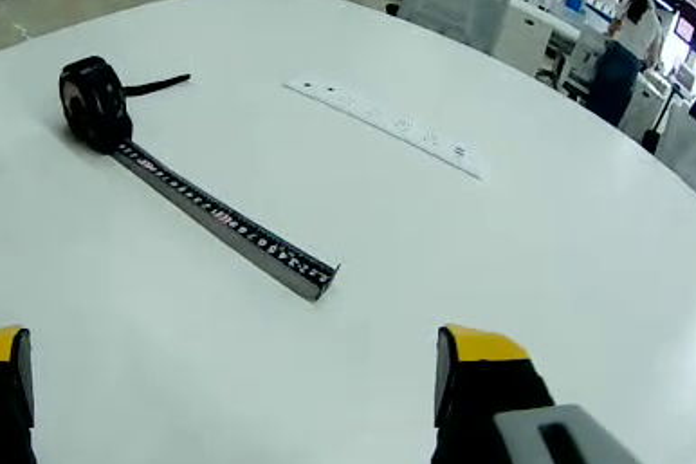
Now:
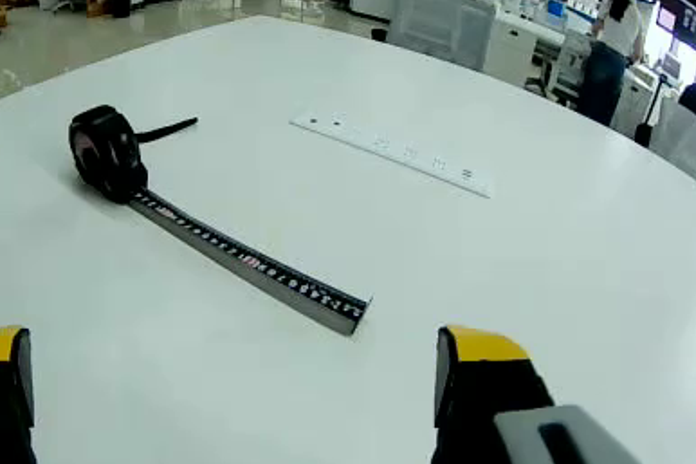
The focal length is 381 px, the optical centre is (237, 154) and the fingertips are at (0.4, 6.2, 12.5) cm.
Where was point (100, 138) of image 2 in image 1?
[86, 87]
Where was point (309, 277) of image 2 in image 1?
[279, 237]
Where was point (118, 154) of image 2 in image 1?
[103, 104]
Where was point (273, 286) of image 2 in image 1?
[243, 244]
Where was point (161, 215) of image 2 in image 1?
[141, 167]
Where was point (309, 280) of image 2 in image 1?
[278, 241]
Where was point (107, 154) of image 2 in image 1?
[92, 104]
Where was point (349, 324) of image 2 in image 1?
[314, 289]
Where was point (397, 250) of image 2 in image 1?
[378, 221]
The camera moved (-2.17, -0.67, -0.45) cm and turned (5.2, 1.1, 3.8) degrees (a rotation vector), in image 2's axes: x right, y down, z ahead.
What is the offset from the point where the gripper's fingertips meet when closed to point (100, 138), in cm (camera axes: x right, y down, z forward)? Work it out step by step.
Same point in image 1: (86, 87)
Lens distortion: too large to triangulate
Estimated depth ≈ 34.6 cm
Right of the camera ≈ -13.1 cm
Down from the camera ≈ -1.6 cm
Offset = (right, down, depth) − fingertips = (-13.1, -1.6, 34.6) − (0.4, 6.2, 12.5) = (-13.5, -7.8, 22.1) cm
If I closed now, would that point be between the fingertips? no
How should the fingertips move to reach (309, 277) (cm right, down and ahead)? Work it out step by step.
Same point in image 1: (279, 237)
Lens distortion: too large to triangulate
Estimated depth ≈ 28.7 cm
Right of the camera ≈ 5.7 cm
Down from the camera ≈ 9.7 cm
Offset = (right, down, depth) − fingertips = (5.7, 9.7, 28.7) − (0.4, 6.2, 12.5) = (5.3, 3.5, 16.2) cm
If I closed now, would that point be between the fingertips? no
